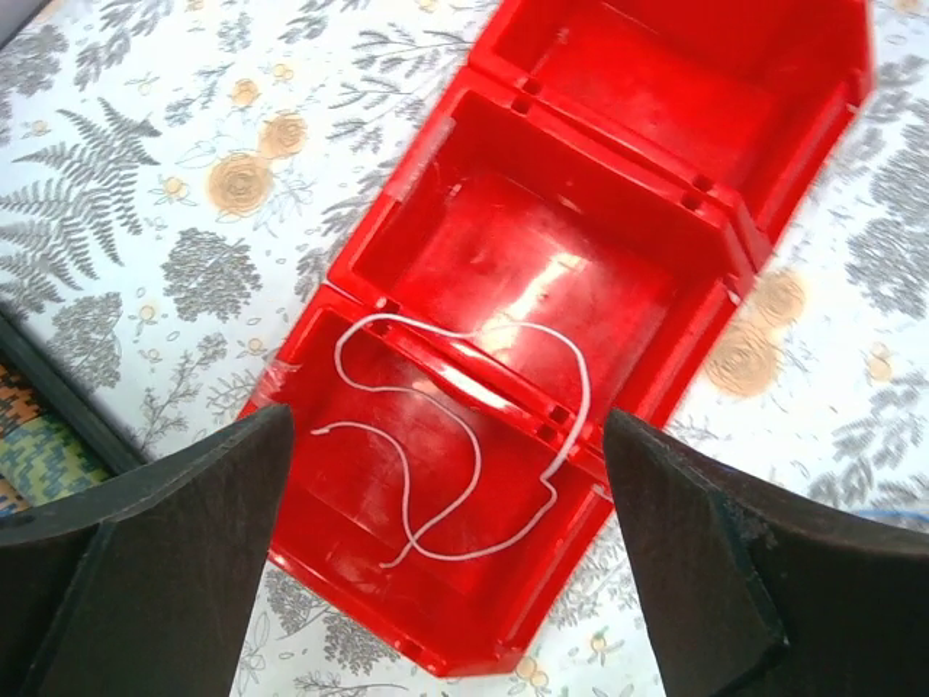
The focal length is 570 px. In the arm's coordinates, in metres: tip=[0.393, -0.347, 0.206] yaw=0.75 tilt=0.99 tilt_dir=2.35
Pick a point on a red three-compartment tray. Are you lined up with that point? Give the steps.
Red three-compartment tray: at (604, 177)
Spot straight below the gripper: (465, 419)
Gap right in the picture ≈ 0.067 m
Gap up in the picture ≈ 0.113 m
Picture right, in the arm's axes = (cos(yaw), sin(yaw)) = (cos(0.75), sin(0.75)) = (0.732, 0.682)
Picture up, in the arm's axes = (-sin(yaw), cos(yaw)) = (-0.682, 0.732)
Move = gap right × picture right + gap up × picture up = 0.067 × (0.732, 0.682) + 0.113 × (-0.682, 0.732) = (-0.028, 0.128) m
Goal = tip + move = (0.393, -0.347) + (-0.028, 0.128) = (0.365, -0.219) m
Distance to move = √((-0.028)² + 0.128²) = 0.131 m
Lined up (within 0.02 m)? 0.131 ≥ 0.02, so no
